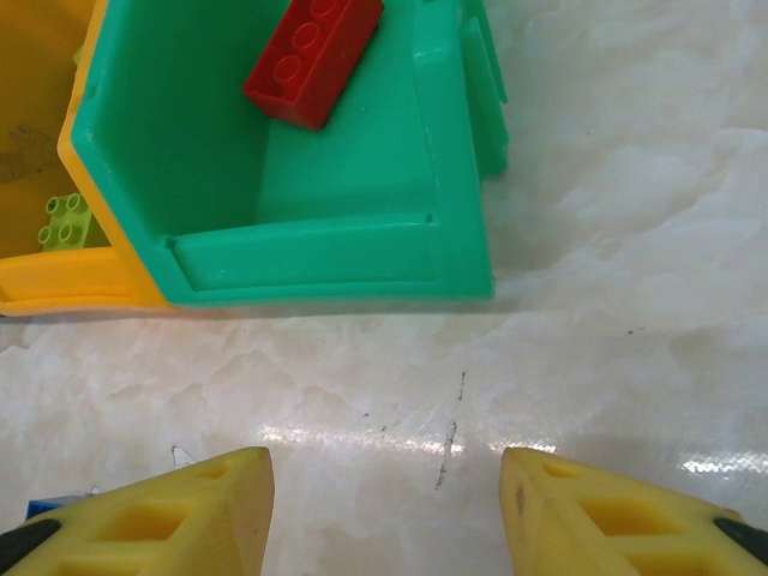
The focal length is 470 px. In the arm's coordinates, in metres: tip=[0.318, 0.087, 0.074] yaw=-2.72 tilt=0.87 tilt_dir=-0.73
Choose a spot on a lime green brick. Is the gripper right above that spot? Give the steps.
Lime green brick: at (73, 228)
Spot straight below the gripper: (473, 463)
Offset right in the picture ≈ -0.181 m
Offset up in the picture ≈ 0.107 m
Picture right, in the arm's axes = (cos(yaw), sin(yaw)) = (cos(-2.72), sin(-2.72)) = (-0.912, -0.409)
Picture up, in the arm's axes = (-sin(yaw), cos(yaw)) = (0.409, -0.912)
Move = offset right * picture right + offset up * picture up = -0.181 * (-0.912, -0.409) + 0.107 * (0.409, -0.912) = (0.209, -0.024) m
Target = tip + move = (0.318, 0.087) + (0.209, -0.024) = (0.527, 0.063) m
Length of the move = sqrt(0.209^2 + (-0.024)^2) = 0.210 m
Lined up (within 0.02 m)? 0.210 >= 0.02, so no
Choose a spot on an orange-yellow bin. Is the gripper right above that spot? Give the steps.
Orange-yellow bin: at (41, 30)
Spot straight below the gripper: (473, 463)
Offset right in the picture ≈ -0.198 m
Offset up in the picture ≈ 0.211 m
Picture right, in the arm's axes = (cos(yaw), sin(yaw)) = (cos(-2.72), sin(-2.72)) = (-0.912, -0.409)
Picture up, in the arm's axes = (-sin(yaw), cos(yaw)) = (0.409, -0.912)
Move = offset right * picture right + offset up * picture up = -0.198 * (-0.912, -0.409) + 0.211 * (0.409, -0.912) = (0.267, -0.111) m
Target = tip + move = (0.318, 0.087) + (0.267, -0.111) = (0.585, -0.024) m
Length of the move = sqrt(0.267^2 + (-0.111)^2) = 0.289 m
Lined up (within 0.02 m)? 0.289 >= 0.02, so no
